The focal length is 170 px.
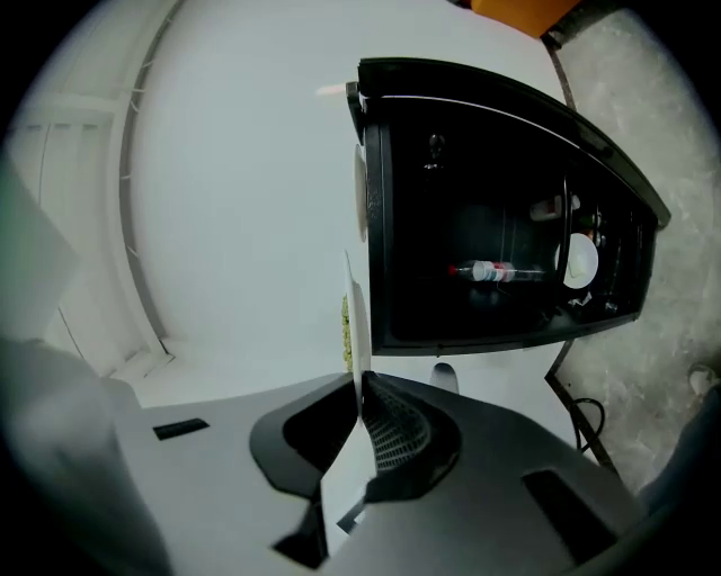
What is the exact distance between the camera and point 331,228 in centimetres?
54.1

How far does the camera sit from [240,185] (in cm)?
51.3

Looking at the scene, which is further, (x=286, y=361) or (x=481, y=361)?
(x=286, y=361)

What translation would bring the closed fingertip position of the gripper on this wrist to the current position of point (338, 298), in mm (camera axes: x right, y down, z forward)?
(-75, -17, 502)

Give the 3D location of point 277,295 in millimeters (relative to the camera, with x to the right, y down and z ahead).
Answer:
(-333, 26, 640)

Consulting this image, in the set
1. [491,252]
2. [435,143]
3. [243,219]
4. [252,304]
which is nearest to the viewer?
[435,143]

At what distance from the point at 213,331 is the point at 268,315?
46.2 centimetres

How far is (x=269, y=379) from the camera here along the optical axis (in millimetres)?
807

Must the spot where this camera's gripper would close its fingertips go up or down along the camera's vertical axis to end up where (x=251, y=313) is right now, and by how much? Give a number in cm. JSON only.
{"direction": "down", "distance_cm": 5.7}

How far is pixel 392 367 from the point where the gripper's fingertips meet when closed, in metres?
0.651

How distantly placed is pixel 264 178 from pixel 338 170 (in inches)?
10.92

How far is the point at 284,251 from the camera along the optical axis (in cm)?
58.2

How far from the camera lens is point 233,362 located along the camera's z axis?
82.1 cm

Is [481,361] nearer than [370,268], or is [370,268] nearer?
[370,268]

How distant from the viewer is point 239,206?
54.3 cm

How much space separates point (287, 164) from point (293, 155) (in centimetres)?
3.6

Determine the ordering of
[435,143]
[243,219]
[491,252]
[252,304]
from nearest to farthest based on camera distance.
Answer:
1. [435,143]
2. [491,252]
3. [243,219]
4. [252,304]

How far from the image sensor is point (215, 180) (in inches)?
20.12

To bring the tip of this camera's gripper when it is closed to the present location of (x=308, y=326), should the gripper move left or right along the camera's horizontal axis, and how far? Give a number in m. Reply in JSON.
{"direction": "left", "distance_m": 0.208}

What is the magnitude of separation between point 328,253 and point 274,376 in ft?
2.359

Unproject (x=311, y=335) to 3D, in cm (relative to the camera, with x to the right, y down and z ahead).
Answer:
(-20.6, 19.5, 67.7)

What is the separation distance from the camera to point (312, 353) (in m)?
0.704

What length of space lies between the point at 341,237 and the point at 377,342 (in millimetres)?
394

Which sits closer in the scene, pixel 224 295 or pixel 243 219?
pixel 243 219

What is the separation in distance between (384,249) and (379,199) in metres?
0.062

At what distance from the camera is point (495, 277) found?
0.433 m

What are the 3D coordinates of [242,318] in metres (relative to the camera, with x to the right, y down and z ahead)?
(-0.557, 0.142, 0.703)
